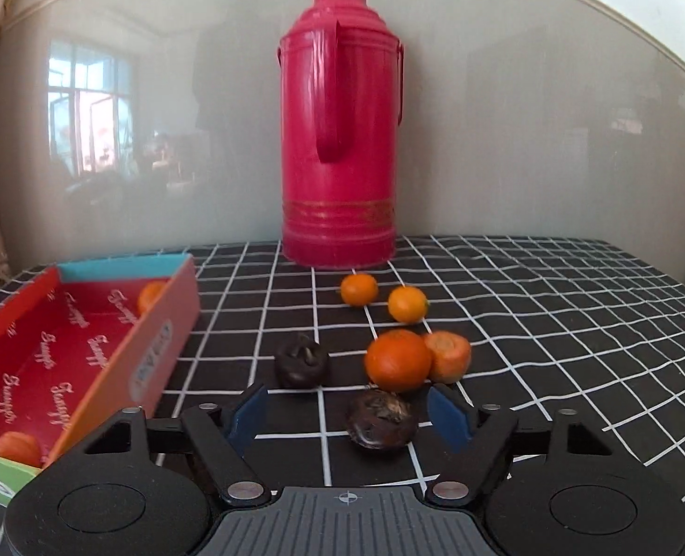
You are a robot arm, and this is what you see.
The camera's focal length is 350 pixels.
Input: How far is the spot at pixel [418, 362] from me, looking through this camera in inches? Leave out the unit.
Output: 7.9
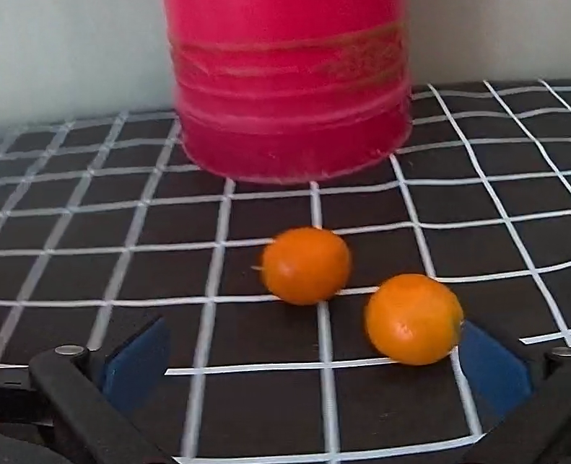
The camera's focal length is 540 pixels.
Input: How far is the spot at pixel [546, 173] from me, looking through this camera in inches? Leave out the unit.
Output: 10.7
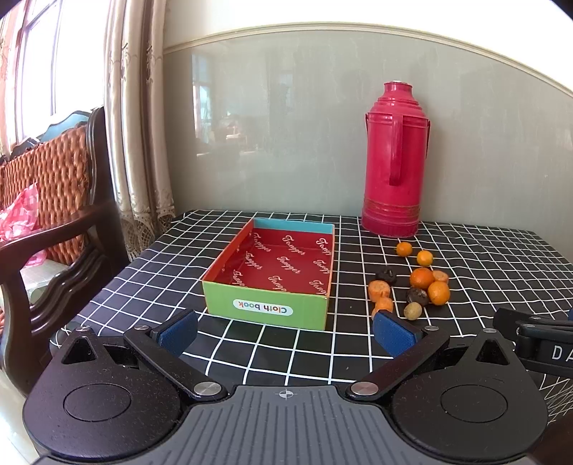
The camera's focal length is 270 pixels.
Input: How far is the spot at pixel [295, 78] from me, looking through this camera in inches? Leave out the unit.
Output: 23.9
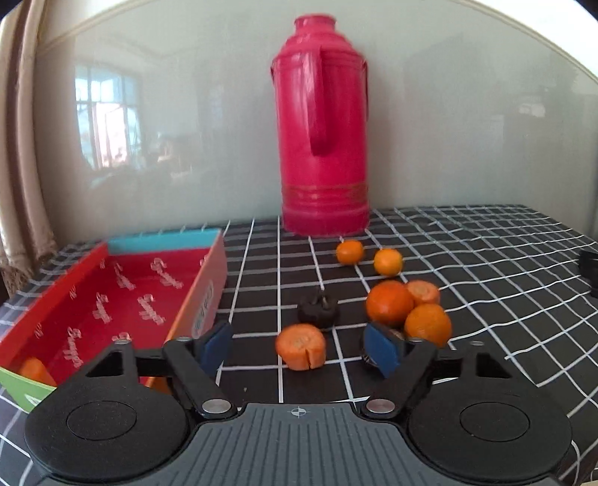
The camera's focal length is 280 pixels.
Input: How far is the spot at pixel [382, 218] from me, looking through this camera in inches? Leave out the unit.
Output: 18.7
